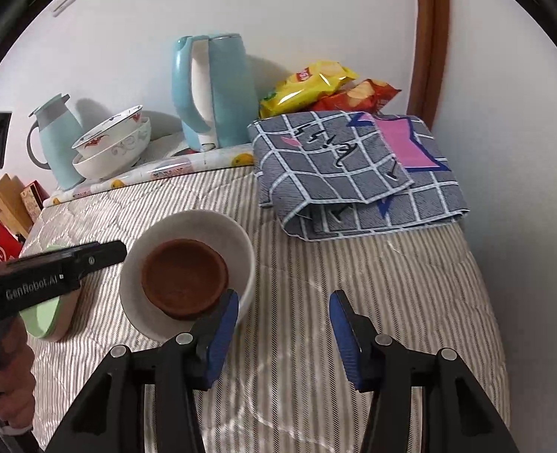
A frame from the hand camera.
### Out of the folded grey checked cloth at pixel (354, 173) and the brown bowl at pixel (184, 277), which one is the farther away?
Looks like the folded grey checked cloth.

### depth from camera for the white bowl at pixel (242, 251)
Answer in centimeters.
About 18.5 centimeters.

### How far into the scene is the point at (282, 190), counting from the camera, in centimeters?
Close to 22.2 centimeters.

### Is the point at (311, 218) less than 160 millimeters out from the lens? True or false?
False

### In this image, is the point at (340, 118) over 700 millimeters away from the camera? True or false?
False

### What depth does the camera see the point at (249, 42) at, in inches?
13.8 inches.

